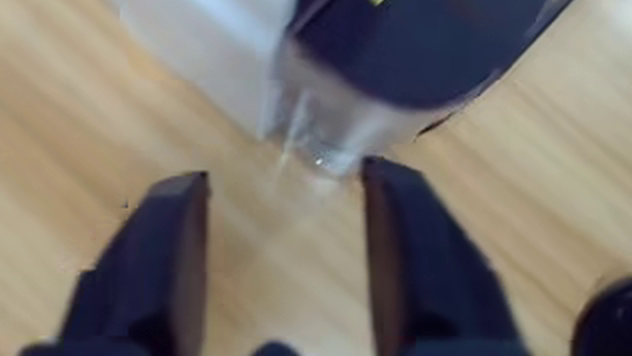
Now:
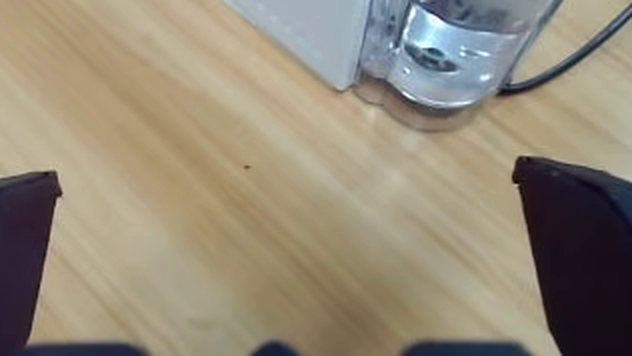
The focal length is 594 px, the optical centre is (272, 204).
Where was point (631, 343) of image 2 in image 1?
on the gripper
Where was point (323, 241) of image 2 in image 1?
[244, 288]
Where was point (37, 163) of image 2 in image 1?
out of view
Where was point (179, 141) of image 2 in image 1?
[111, 198]
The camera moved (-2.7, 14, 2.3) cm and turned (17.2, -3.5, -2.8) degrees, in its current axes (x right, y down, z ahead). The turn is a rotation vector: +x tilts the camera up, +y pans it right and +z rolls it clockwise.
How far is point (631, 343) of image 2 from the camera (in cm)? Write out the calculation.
In image 1: it moves with the camera, so can't triangulate
Estimated depth ≈ 8.3 cm
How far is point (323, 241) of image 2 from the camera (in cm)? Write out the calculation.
In image 1: (244, 288)
Lens distortion: small
With the camera's turn undone = (244, 288) rotated by (-17.2, 3.5, 2.8) degrees = (271, 483)
Parallax in y = 483 − 241 = 242 px
Pixels from centre = 483 − 204 = 279 px
Depth = (focal length × move down − pixels from centre × move ahead) / parallax = (594 × 14 − 279 × 2.3) / 242 = (8316 − 641.7) / 242 = 7674.3 / 242 = 31.7 cm
